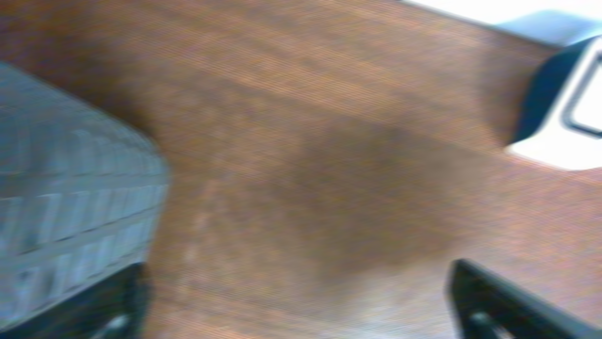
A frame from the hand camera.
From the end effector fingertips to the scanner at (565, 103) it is 343 mm.
